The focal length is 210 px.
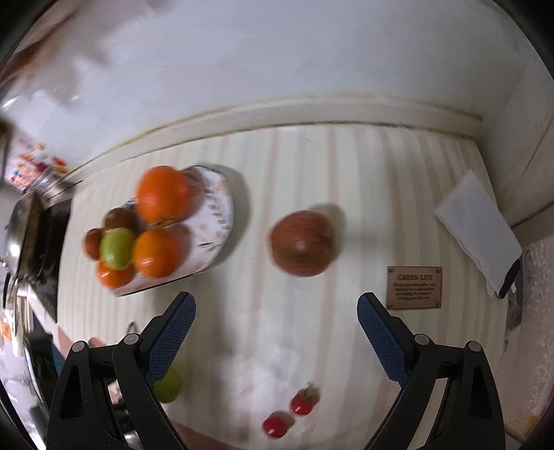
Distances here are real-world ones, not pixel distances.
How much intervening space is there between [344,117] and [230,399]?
41.2cm

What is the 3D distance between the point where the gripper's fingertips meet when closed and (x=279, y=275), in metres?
0.109

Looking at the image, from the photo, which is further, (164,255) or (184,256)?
(184,256)

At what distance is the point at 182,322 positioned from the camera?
0.094m

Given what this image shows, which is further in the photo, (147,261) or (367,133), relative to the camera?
(367,133)

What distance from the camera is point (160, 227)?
0.826ft

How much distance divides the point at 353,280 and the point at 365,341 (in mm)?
70

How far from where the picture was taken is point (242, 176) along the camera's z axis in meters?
0.287

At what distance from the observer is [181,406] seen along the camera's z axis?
21.3 cm

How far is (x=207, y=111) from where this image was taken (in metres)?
0.289

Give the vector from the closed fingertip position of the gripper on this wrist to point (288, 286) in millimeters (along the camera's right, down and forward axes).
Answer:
(14, 21, 103)

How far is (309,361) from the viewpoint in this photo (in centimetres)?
20.3

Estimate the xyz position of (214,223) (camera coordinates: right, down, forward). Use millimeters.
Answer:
(-77, -15, 265)

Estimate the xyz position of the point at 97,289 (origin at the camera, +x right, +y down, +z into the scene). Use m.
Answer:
(-0.359, 0.110, 0.310)

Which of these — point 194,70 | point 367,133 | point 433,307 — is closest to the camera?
point 433,307

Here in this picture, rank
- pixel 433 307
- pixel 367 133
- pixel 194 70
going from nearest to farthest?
pixel 433 307 < pixel 194 70 < pixel 367 133

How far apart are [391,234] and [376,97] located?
0.189m

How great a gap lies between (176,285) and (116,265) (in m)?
0.090

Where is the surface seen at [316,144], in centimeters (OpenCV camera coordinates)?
(5.7, -12.5, 27.4)

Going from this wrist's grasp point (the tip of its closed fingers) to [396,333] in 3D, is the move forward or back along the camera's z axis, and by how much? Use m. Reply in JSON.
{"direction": "back", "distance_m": 0.058}

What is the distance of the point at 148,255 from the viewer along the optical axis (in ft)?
0.731

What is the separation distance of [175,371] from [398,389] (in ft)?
0.940

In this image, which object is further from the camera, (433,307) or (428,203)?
(428,203)

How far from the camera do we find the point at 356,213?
9.30 inches

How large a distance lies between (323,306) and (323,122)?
0.253 meters

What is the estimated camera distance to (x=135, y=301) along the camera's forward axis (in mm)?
277

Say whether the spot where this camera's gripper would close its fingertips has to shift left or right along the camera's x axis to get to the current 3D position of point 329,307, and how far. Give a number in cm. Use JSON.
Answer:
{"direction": "right", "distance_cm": 5.7}
